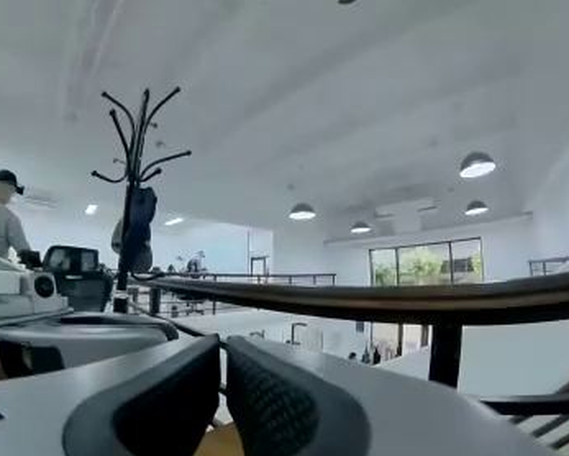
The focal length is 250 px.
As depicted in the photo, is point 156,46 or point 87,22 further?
point 156,46

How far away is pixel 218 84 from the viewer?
12.645ft

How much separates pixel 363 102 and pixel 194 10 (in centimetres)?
346.6

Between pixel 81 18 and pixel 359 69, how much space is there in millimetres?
4319

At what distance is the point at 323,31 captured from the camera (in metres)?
3.10

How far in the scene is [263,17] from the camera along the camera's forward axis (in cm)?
275.7

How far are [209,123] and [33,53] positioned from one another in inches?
140.61

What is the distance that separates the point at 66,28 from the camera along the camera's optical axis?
6.272 ft

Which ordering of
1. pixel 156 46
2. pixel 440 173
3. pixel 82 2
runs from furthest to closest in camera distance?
pixel 440 173, pixel 156 46, pixel 82 2

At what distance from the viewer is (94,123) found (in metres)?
3.88

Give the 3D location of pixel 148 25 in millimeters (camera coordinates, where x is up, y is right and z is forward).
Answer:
(2852, -1722, 2462)

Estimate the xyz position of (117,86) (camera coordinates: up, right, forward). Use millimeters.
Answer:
(2557, -2836, 3315)

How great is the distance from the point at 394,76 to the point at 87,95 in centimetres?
551.9

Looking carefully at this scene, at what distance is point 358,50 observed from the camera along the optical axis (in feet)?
11.30

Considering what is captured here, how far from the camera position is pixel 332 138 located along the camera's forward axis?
5.75 metres

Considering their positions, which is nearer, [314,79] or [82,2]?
[82,2]

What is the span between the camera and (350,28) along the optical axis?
3060 mm
